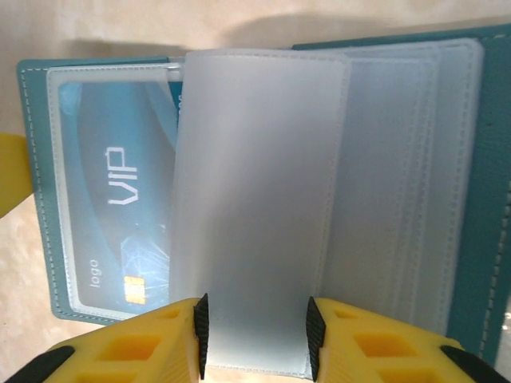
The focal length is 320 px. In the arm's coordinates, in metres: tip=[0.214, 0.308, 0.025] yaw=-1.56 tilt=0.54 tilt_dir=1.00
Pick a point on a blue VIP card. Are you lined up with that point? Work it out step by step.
Blue VIP card: pixel (114, 117)
Spot straight below the gripper: (259, 311)
Error right in the image: about -0.052 m
Error up in the image: about 0.059 m
Image right, in the arm's axes = (cos(yaw), sin(yaw)) = (cos(-1.56), sin(-1.56)) = (0.011, -1.000)
Image up, in the arm's axes = (-sin(yaw), cos(yaw)) = (1.000, 0.011)
Move = error right * image right + error up * image up = -0.052 * (0.011, -1.000) + 0.059 * (1.000, 0.011) = (0.058, 0.053) m
New position = tip + move = (0.214, 0.308) + (0.058, 0.053) = (0.272, 0.361) m
Distance to move = sqrt(0.058^2 + 0.053^2) = 0.079 m
Lined up (within 0.02 m)? 0.079 >= 0.02, so no
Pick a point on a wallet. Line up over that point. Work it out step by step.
Wallet: pixel (336, 169)
Spot straight below the gripper: (259, 311)
Error right in the image: about 0.020 m
Error up in the image: about 0.043 m
Image right, in the arm's axes = (cos(yaw), sin(yaw)) = (cos(-1.56), sin(-1.56)) = (0.011, -1.000)
Image up, in the arm's axes = (-sin(yaw), cos(yaw)) = (1.000, 0.011)
Move = error right * image right + error up * image up = 0.020 * (0.011, -1.000) + 0.043 * (1.000, 0.011) = (0.043, -0.020) m
New position = tip + move = (0.214, 0.308) + (0.043, -0.020) = (0.257, 0.288) m
Distance to move = sqrt(0.043^2 + (-0.020)^2) = 0.047 m
Already lined up (within 0.02 m)? 0.047 >= 0.02, so no
